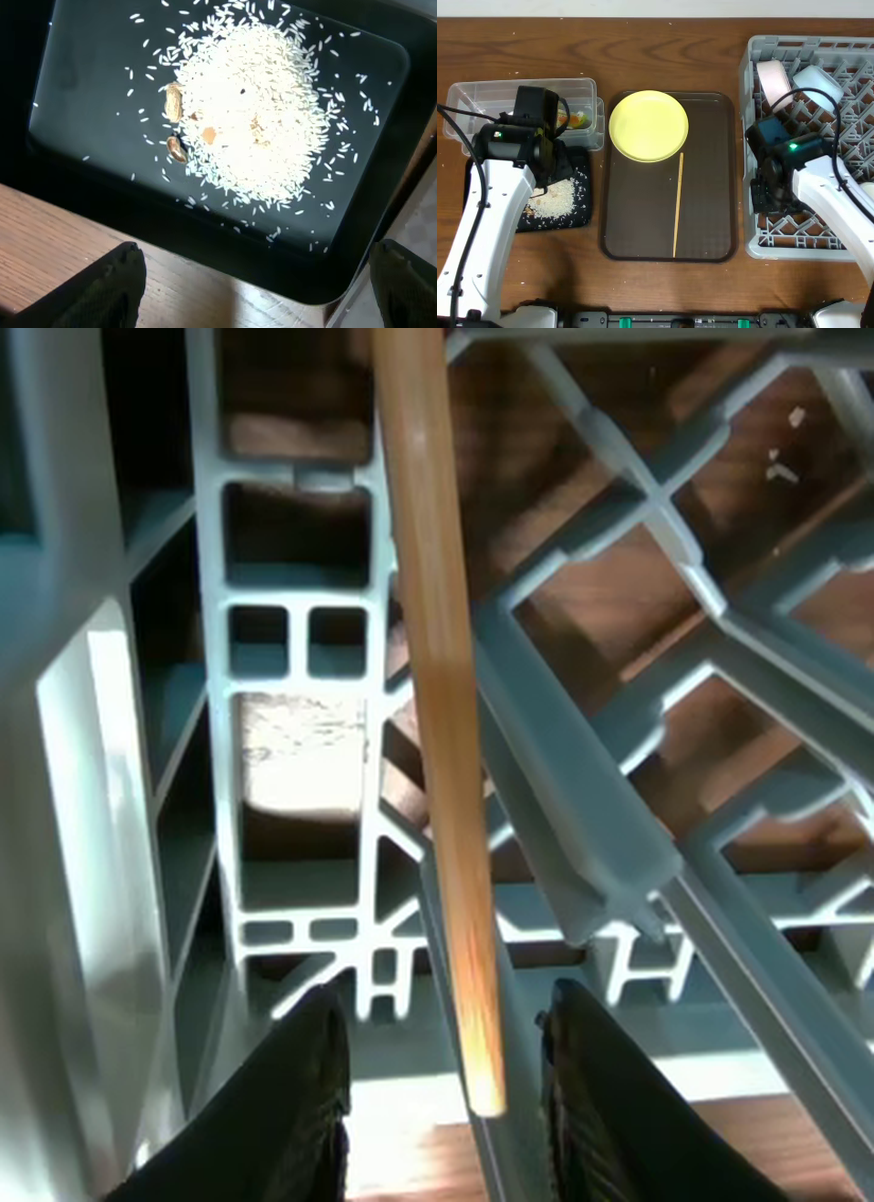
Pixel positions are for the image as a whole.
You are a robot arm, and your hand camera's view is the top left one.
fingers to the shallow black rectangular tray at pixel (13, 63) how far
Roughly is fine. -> roughly 24 cm
